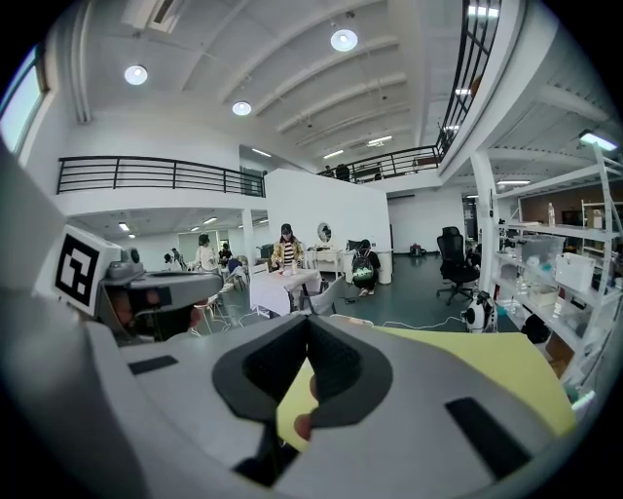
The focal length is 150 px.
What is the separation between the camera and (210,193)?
11.434 feet

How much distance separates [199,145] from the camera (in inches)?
137.60

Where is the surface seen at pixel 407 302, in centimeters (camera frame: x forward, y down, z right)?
(218.0, 102.5, 168.1)

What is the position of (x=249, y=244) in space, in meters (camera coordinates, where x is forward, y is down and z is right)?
(4.909, 0.020, -2.117)

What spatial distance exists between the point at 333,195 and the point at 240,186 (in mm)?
3428

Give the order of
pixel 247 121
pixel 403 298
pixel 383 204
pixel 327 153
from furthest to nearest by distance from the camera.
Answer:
1. pixel 327 153
2. pixel 247 121
3. pixel 383 204
4. pixel 403 298

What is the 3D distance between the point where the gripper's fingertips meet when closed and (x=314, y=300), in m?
1.507

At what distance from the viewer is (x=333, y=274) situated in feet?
14.036

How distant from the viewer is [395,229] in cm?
556.2

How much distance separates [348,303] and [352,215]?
7.494ft

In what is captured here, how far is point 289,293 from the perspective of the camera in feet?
5.078

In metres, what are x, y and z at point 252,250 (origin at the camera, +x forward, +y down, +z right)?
(4.981, 0.261, -2.039)

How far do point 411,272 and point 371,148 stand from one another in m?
7.319

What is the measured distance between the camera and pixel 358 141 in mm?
6900

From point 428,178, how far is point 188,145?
24.827ft

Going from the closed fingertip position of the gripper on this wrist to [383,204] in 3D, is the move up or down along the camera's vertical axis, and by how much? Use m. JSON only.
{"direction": "up", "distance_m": 1.038}

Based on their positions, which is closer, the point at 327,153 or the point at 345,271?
the point at 345,271

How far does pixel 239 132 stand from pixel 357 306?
684.7 centimetres

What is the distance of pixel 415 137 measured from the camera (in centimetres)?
545.0

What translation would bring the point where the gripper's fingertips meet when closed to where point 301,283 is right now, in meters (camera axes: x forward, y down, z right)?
(1.744, 0.456, -0.111)

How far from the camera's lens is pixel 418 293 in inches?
93.51

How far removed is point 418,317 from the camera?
1740 mm

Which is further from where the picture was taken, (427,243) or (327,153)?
(327,153)

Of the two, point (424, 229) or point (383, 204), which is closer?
point (383, 204)

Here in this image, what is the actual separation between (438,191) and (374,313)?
5.491 meters

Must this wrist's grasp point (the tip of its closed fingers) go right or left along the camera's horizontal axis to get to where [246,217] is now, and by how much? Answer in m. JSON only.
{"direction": "left", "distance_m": 2.184}

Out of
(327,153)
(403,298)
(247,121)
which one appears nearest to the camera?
(403,298)
